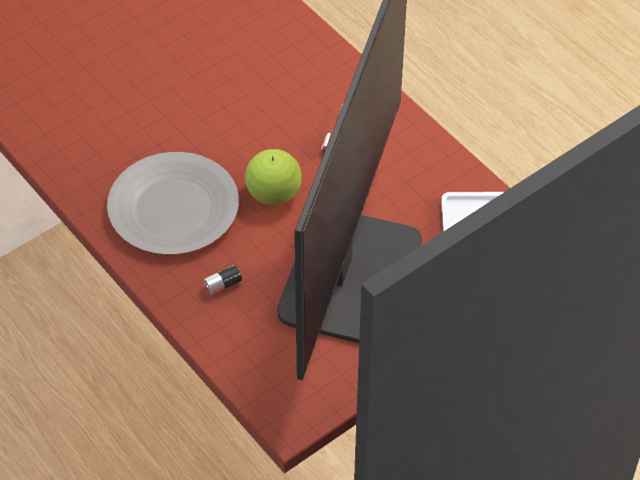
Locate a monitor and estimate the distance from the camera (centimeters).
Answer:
(346, 201), 217.8 centimeters

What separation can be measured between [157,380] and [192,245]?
82.6 cm

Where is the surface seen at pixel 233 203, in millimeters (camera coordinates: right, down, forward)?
(-129, -55, 2461)

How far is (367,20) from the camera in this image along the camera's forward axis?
3786mm

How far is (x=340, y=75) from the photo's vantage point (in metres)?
2.644

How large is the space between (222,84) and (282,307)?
45.5 cm

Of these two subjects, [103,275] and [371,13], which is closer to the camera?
[103,275]

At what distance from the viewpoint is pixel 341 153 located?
80.94 inches

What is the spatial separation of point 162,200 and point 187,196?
0.038 m

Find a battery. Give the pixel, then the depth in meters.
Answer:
[222, 279], 2.365 meters

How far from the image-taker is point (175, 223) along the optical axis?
96.57 inches

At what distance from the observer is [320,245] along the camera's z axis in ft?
6.753

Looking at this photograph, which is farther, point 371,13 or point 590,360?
point 371,13

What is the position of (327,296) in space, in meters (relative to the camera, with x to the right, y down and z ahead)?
(0.010, 0.076, 2.202)

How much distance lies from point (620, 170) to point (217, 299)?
2.405ft

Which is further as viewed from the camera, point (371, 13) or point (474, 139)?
point (371, 13)

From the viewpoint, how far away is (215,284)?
7.746 feet

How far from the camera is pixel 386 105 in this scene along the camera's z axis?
2329 millimetres

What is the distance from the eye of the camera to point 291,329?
2.342 metres
